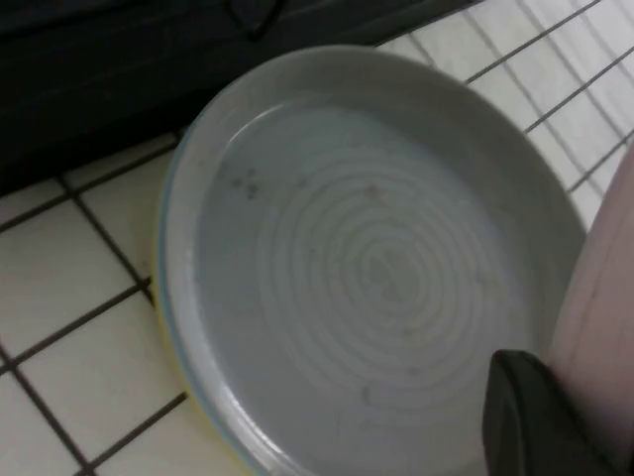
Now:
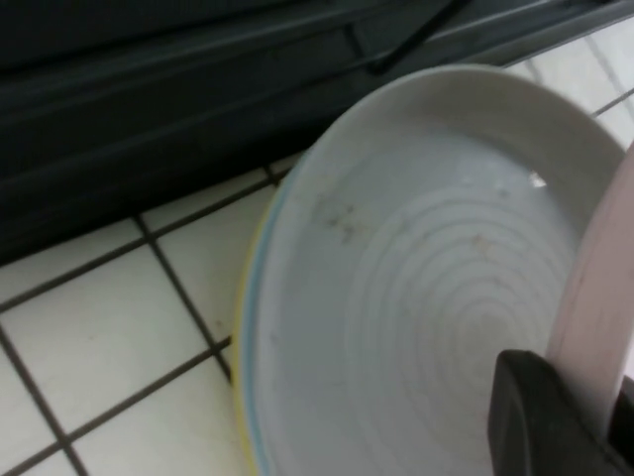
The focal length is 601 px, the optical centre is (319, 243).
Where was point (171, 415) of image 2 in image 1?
[106, 340]
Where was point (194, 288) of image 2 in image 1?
[118, 234]
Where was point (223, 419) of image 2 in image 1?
[153, 342]
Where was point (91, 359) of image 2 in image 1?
[29, 295]
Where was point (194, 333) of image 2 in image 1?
[122, 273]
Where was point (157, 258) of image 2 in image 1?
[80, 211]
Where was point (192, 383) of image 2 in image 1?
[123, 313]
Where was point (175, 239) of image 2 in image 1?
[98, 194]
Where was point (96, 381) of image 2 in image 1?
[35, 313]
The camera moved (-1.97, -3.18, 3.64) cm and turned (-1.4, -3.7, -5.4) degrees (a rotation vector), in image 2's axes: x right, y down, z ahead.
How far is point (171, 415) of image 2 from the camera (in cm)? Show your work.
Same point in image 1: (106, 340)
Lens distortion: small
Corrected for the turn = (106, 340) rotated by (1.4, 3.7, 5.4) degrees = (142, 305)
Disparity in y = 305 - 415 = -110 px
Pixels from centre = 305 - 243 = 62 px
Depth = (focal length * move down - pixels from centre * move ahead) / disparity = (601 * (-3.18) - 62 * 3.64) / (-110) = (-1911.18 - 225.68) / (-110) = -2136.86 / (-110) = 19.4 cm
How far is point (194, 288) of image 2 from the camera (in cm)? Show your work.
Same point in image 1: (118, 234)
Lens distortion: small
Corrected for the turn = (118, 234) rotated by (1.4, 3.7, 5.4) degrees = (162, 203)
Disparity in y = 203 - 288 = -85 px
Pixels from centre = 203 - 243 = -40 px
Depth = (focal length * move down - pixels from centre * move ahead) / disparity = (601 * (-3.18) - (-40) * 3.64) / (-85) = (-1911.18 - (-145.6)) / (-85) = -1765.58 / (-85) = 20.8 cm
